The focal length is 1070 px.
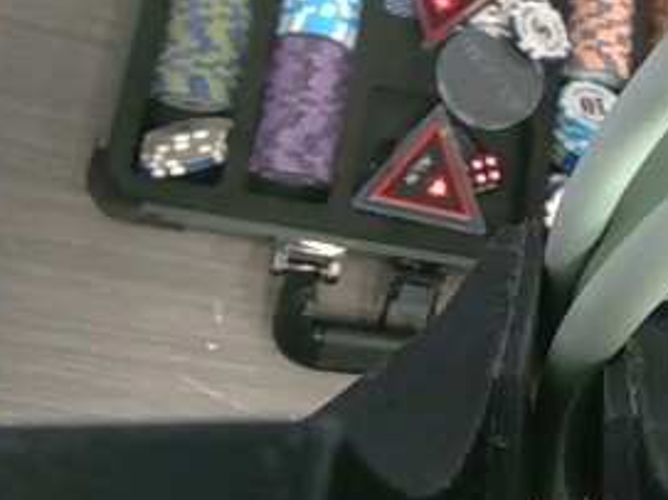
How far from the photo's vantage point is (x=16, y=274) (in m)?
0.56

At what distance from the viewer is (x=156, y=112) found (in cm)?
53.7

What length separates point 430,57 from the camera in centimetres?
56.2

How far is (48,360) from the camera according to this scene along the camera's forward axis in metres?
0.56

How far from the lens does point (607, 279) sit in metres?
0.10

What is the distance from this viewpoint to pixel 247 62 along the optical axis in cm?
54.1

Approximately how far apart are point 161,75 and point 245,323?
0.449 ft

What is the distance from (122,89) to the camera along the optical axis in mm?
530

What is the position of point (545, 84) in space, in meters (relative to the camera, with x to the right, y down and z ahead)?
(0.115, -0.090, 0.572)

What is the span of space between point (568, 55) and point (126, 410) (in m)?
0.29

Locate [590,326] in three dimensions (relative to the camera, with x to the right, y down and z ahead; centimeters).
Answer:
(2.5, 0.8, 10.2)

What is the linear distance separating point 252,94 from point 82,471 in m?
0.51

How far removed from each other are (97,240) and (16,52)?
0.10 metres

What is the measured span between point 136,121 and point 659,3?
29.4 centimetres

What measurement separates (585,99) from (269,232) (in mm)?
184

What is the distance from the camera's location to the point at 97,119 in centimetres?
57.9

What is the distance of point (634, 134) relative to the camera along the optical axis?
0.340 ft

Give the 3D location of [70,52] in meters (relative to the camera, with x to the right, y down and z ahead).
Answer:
(-0.131, -0.102, 0.581)
